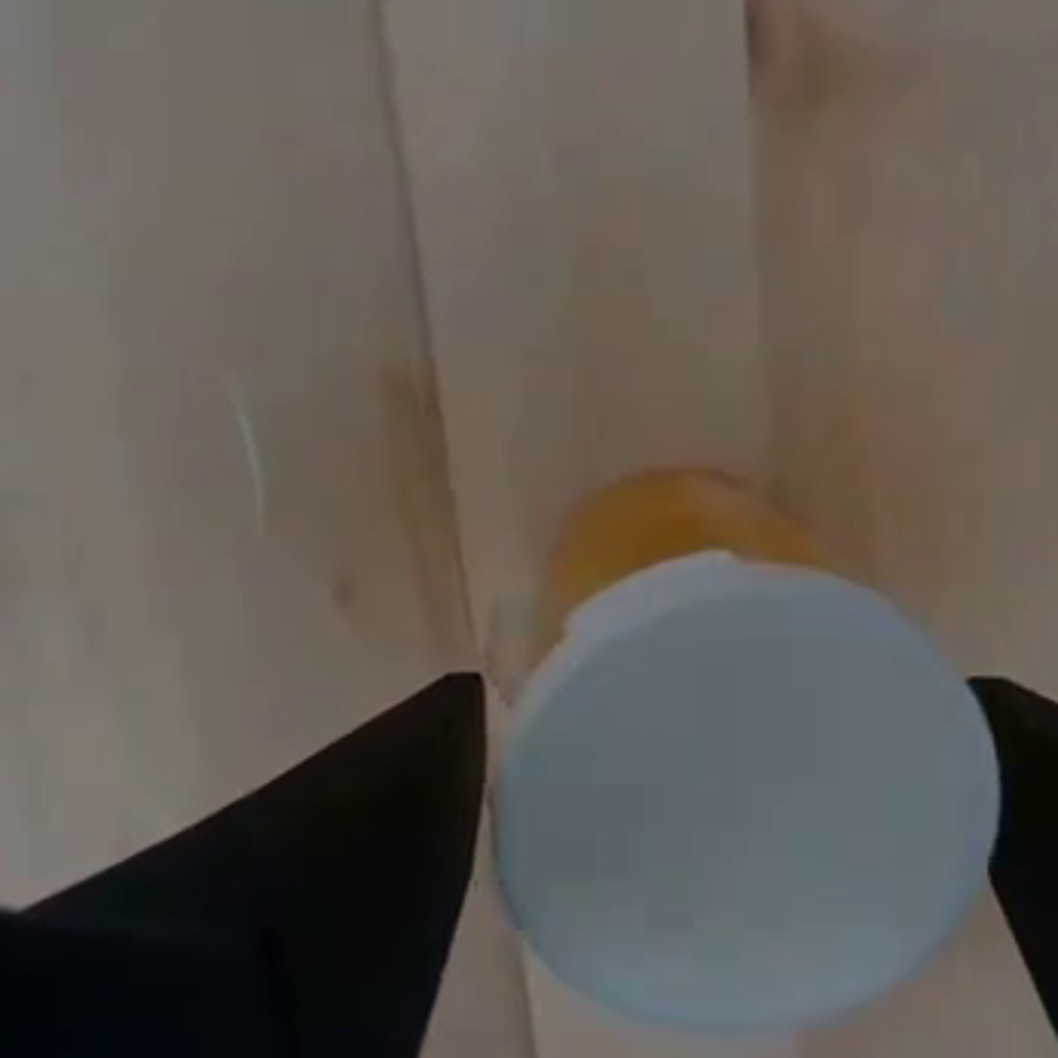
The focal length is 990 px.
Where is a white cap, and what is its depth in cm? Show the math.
Position in the image: (750, 778)
Edges: (507, 749), (989, 849)
Size in pixels = √((989 - 507)² + (849 - 749)²) = 492 px
Physical size ≈ 4.4 cm
Distance = focal length · physical size / size in pixels = 990 · 4.4 / 492 = 8.9 cm
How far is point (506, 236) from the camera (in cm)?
13.8
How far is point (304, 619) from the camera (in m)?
0.150
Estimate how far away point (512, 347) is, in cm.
14.2
